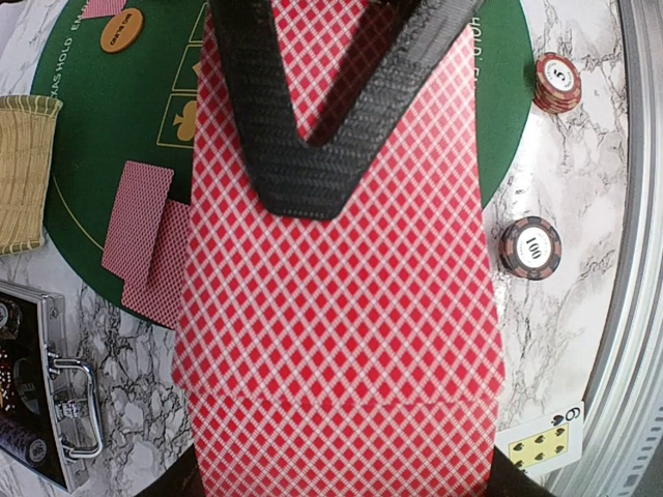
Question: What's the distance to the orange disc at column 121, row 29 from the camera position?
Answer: approximately 23.4cm

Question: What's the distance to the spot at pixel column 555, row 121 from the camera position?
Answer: approximately 21.5cm

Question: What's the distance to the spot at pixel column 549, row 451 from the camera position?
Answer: approximately 22.2cm

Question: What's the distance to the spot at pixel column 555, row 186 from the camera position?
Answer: approximately 21.7cm

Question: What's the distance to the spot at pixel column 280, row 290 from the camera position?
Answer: approximately 6.1cm

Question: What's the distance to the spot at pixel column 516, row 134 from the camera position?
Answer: approximately 21.6cm

